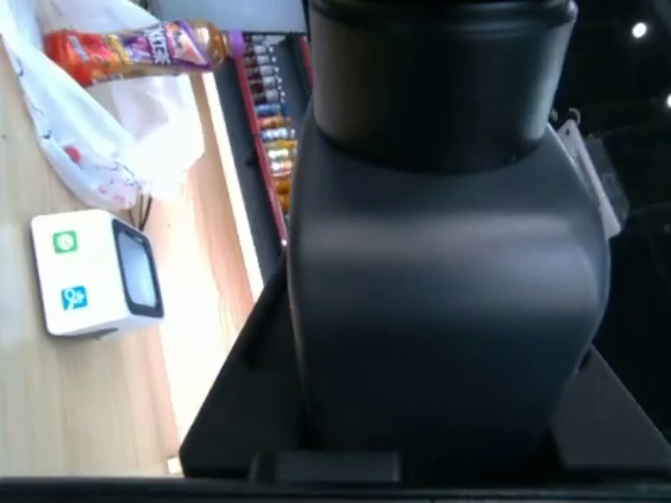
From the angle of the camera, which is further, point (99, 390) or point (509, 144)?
point (99, 390)

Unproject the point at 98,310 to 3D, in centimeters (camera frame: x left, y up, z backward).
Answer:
(18.7, -4.8, -38.0)

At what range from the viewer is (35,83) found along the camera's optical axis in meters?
0.432

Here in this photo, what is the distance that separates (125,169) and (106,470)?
1.040 feet

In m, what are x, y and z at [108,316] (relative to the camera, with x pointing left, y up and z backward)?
(0.181, -0.052, -0.383)

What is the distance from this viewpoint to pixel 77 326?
375 mm

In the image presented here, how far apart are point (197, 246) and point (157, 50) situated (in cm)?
34.8

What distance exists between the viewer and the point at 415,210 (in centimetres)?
5.7

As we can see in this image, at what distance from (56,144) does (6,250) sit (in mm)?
157

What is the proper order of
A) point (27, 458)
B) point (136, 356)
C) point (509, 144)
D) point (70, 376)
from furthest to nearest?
point (136, 356) → point (70, 376) → point (27, 458) → point (509, 144)

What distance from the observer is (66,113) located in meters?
0.463

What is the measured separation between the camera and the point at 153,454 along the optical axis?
574mm

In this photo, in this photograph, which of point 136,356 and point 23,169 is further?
point 136,356

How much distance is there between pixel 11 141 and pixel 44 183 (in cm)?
5.6

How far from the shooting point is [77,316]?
0.375 meters

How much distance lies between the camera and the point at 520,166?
2.38 inches

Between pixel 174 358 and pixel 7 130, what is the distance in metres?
0.457

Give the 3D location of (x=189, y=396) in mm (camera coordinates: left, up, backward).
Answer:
(230, -231, -751)

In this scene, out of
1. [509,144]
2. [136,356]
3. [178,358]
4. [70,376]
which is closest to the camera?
[509,144]

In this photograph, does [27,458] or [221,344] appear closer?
[27,458]

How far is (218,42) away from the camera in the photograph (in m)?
0.609

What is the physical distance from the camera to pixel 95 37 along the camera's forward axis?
1.848ft

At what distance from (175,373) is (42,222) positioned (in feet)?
1.442
